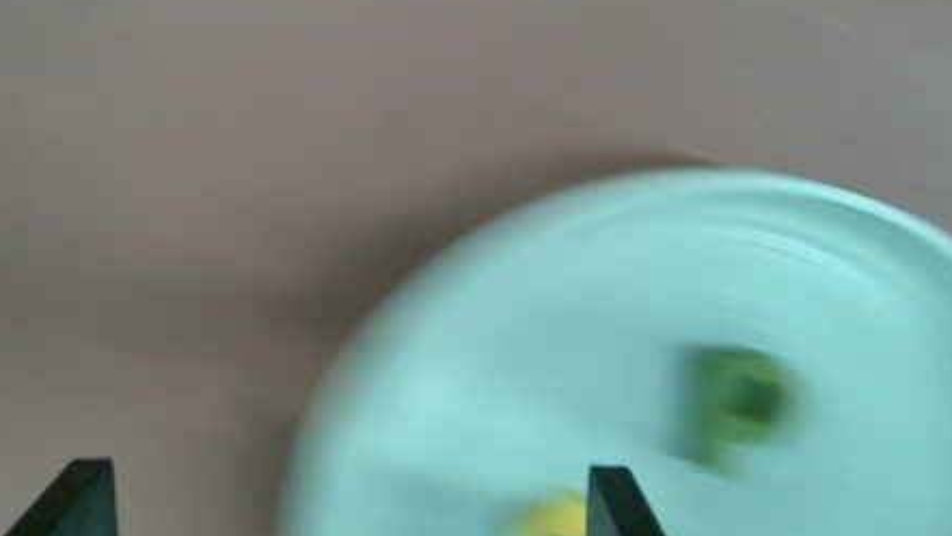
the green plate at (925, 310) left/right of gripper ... Right.
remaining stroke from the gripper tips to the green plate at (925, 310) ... 48 millimetres.
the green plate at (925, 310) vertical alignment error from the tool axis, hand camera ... 22 millimetres up.
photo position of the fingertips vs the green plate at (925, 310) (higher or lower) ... Lower.
